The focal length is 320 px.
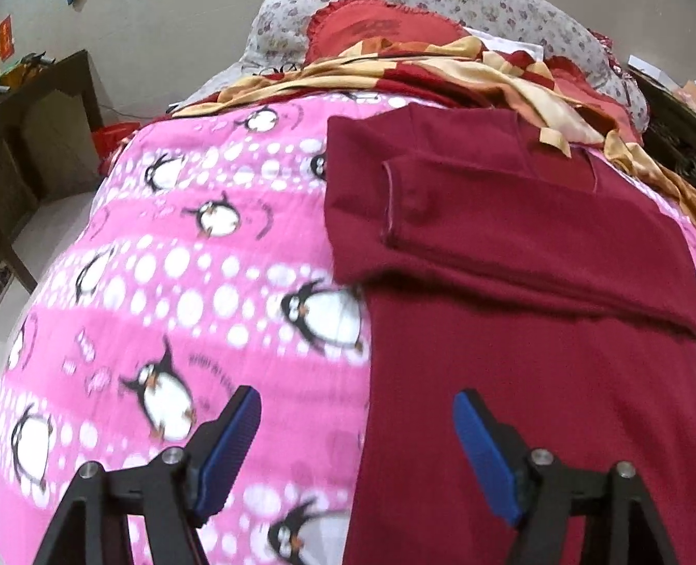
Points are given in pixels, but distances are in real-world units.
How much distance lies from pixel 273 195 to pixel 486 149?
192 mm

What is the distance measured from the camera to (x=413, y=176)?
0.727 ft

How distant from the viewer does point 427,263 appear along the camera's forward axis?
0.188 metres

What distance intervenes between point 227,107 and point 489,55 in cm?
42.4

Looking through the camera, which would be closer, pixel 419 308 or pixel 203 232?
pixel 419 308

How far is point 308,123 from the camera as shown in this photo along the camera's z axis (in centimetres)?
28.3

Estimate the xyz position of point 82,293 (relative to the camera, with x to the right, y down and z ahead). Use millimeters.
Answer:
(-204, 3, 180)

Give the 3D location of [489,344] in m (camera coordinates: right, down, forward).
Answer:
(0.086, 0.037, 0.178)

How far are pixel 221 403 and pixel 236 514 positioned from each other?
62mm

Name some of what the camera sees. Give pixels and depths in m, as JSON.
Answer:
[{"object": "pink penguin bedspread", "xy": [161, 291], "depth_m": 0.185}, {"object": "dark red garment", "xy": [524, 317], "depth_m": 0.191}]

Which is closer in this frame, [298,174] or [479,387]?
[479,387]

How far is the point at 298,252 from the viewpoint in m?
0.221

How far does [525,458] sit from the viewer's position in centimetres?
6.6

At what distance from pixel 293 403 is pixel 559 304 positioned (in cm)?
19.1

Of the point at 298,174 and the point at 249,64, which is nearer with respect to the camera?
the point at 298,174

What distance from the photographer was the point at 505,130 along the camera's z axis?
0.262 m

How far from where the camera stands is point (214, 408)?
0.503 ft

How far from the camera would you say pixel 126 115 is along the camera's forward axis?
110.3 cm
